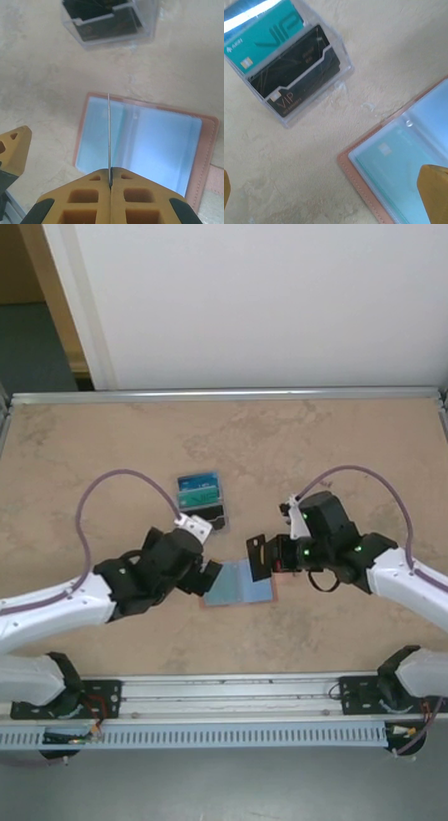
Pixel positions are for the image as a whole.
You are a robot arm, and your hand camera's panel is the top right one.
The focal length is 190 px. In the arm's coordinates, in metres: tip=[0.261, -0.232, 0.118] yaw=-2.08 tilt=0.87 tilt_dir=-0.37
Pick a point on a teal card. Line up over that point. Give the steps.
Teal card: at (385, 160)
Where the gripper would land: (337, 180)
Gap right in the picture ≈ 0.045 m
Gap up in the picture ≈ 0.017 m
Picture right, in the arm's axes = (cos(yaw), sin(yaw)) = (cos(-2.08), sin(-2.08)) = (-0.487, -0.873)
Picture up, in the arm's axes = (-sin(yaw), cos(yaw)) = (0.873, -0.487)
Move = gap right · picture right + gap up · picture up = 0.045 · (-0.487, -0.873) + 0.017 · (0.873, -0.487) = (-0.007, -0.048) m
Target = tip + move = (0.261, -0.232) + (-0.007, -0.048) = (0.254, -0.280) m
Distance to move = √((-0.007)² + (-0.048)²) = 0.049 m
Lined up before the move (within 0.02 m)? 0.049 ≥ 0.02, so no
